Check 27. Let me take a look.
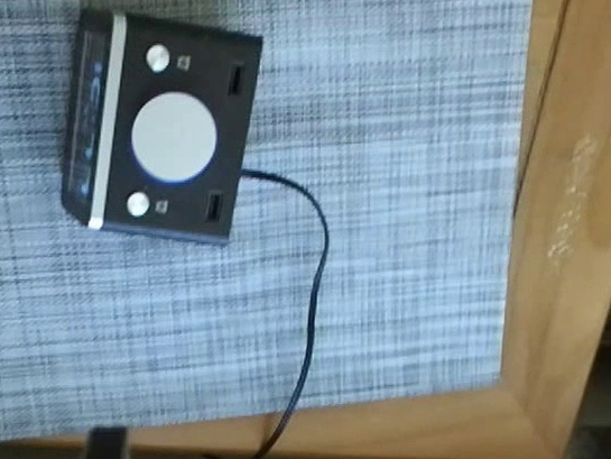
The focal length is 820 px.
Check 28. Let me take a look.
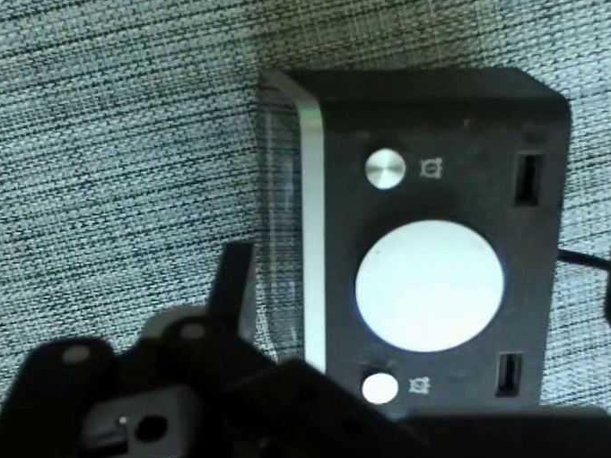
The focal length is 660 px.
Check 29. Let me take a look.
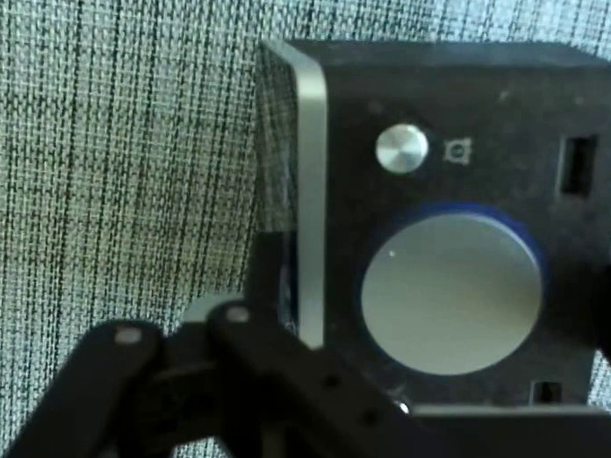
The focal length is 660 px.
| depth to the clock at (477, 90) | 13.3 cm |
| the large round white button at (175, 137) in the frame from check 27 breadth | 4.1 cm |
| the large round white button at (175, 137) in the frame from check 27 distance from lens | 38.2 cm |
